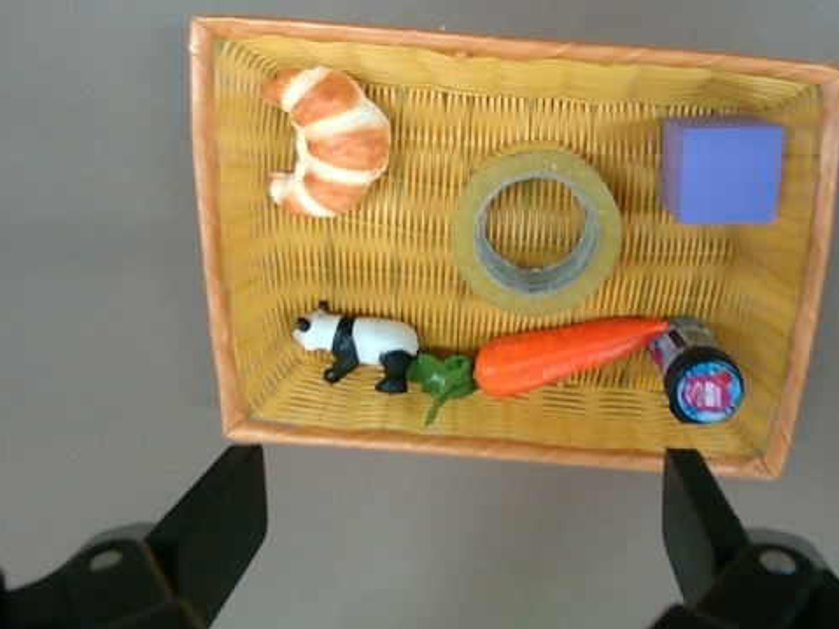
Prompt: If you tore the picture into two strips with a vertical tear separating the croissant from the tape, which strip would the tape be on, the left or right strip?
1: left 2: right
Response: 2

Prompt: With left and right reversed by mistake, which of the tape or the croissant would be picked as 'the one on the left'?
1: the tape 2: the croissant
Response: 1

